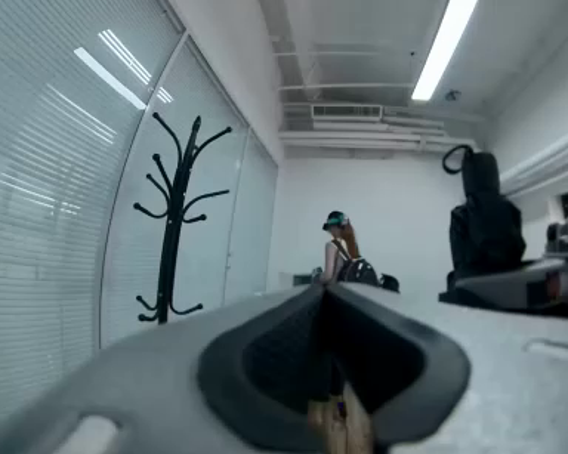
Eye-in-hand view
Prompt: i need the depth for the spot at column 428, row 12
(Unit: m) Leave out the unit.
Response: 1.32

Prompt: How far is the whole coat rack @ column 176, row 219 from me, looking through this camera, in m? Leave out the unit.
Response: 0.84

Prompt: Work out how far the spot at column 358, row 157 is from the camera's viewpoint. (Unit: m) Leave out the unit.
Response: 3.42

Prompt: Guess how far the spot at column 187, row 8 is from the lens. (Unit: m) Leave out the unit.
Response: 0.99

